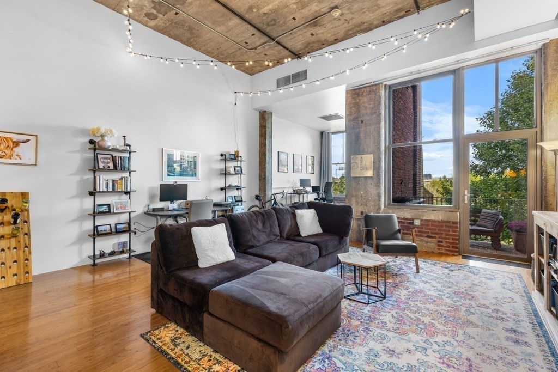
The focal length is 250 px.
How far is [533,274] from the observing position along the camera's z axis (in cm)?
317

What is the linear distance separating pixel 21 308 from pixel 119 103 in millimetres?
3163

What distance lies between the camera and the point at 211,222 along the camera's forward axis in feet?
8.97

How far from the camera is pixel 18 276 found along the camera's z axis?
10.3 feet

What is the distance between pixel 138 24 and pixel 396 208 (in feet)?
19.6

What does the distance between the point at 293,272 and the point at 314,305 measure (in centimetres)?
46

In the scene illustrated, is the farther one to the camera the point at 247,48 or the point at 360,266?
the point at 247,48

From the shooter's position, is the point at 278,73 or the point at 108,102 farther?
the point at 278,73

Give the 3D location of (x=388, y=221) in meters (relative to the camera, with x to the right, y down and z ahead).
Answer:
(1.76, 0.57, 4.11)

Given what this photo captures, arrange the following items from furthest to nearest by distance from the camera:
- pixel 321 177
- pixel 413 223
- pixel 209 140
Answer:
1. pixel 321 177
2. pixel 209 140
3. pixel 413 223

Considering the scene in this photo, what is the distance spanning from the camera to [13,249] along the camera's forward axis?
312 cm

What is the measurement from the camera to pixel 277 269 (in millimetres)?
2271

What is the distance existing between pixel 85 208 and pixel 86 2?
3209 mm

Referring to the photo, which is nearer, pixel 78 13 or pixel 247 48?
pixel 78 13

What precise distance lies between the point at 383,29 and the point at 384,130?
1.86m

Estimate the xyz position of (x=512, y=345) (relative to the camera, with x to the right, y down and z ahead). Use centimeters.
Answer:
(178, 122, 194)

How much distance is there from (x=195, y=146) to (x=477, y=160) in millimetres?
5334

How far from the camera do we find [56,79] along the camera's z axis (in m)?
3.66

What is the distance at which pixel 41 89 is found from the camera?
353 cm

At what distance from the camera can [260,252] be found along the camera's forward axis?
2945 mm

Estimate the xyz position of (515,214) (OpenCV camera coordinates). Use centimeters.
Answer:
(372, 45, 401)

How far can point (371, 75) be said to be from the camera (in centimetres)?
485

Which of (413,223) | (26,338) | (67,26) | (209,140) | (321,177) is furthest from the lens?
(321,177)
